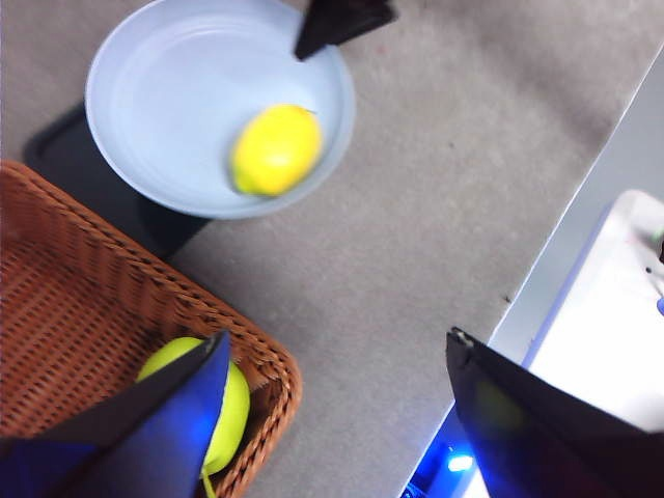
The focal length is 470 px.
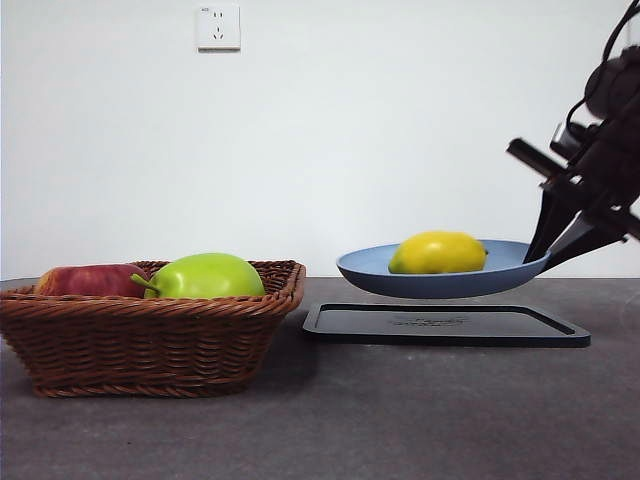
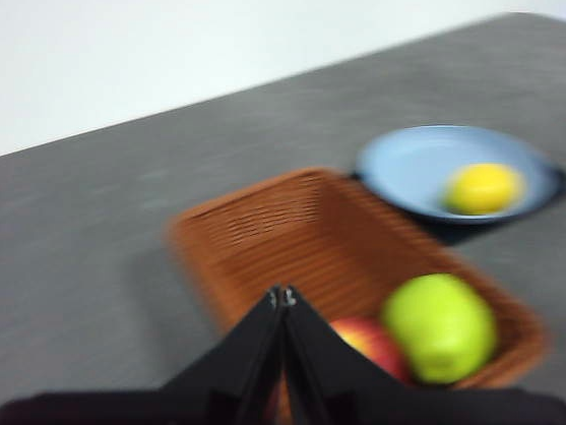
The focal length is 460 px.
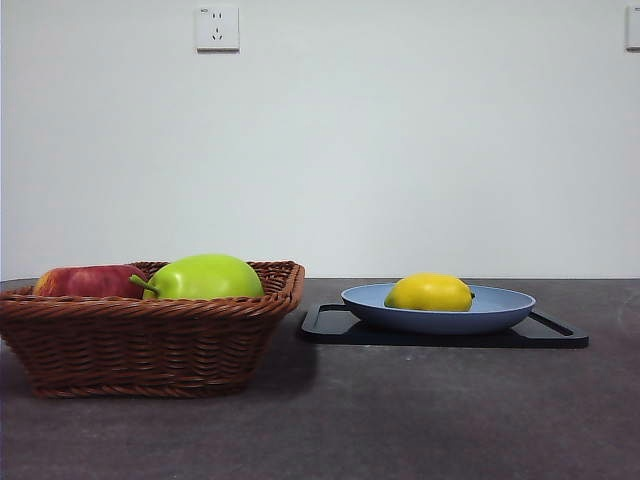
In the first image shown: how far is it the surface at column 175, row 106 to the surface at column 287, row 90 0.105 m
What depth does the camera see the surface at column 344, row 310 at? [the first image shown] 0.399 m
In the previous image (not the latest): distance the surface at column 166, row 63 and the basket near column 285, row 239 0.438 m
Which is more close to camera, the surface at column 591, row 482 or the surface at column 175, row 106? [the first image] the surface at column 591, row 482
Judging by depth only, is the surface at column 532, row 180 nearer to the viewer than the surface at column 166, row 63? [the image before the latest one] yes
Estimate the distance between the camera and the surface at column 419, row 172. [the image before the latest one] 0.585 m
